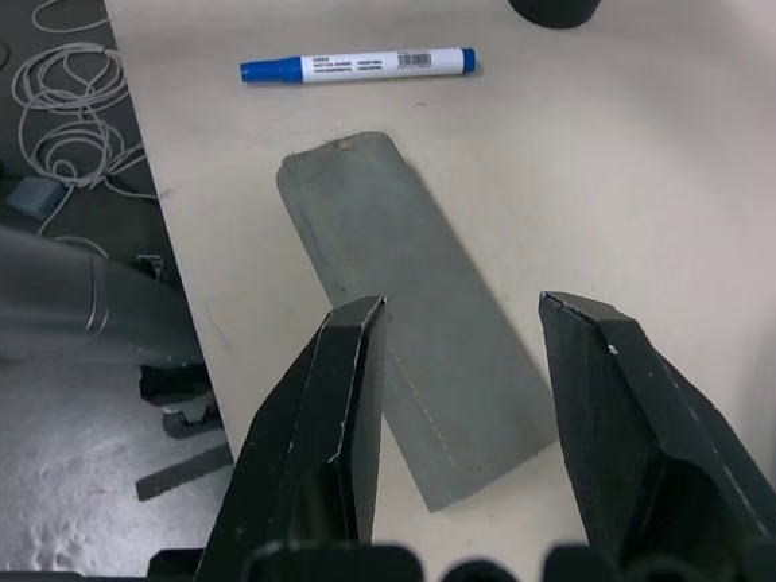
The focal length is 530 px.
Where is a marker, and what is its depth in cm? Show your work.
Location: (445, 59)
Edges: (240, 72), (474, 60)
Span in the image = √((474 - 240)² + (72 - 60)²) = 234 px
Actual span ≈ 12.2 cm
Distance from the camera = focal length × actual span / span in the image = 530 × 12.2 / 234 = 27.6 cm
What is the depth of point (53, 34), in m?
1.06
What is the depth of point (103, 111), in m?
0.99
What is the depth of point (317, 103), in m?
0.27
